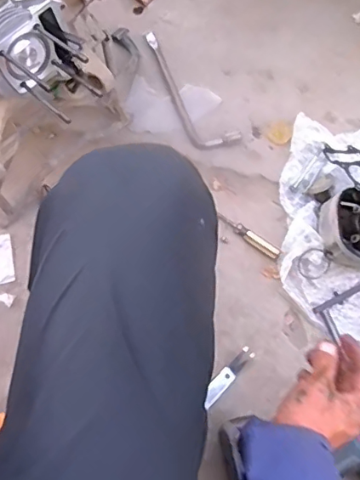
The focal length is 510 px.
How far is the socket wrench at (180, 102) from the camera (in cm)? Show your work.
Edges: (144, 35), (236, 143)
Physical span across the line of sight ≈ 25.9 cm
Apparent span = √((236 − 144)² + (143 − 35)²) = 142 px
Depth = focal length × physical span / apparent span = 510 × 25.9 / 142 = 93.0 cm
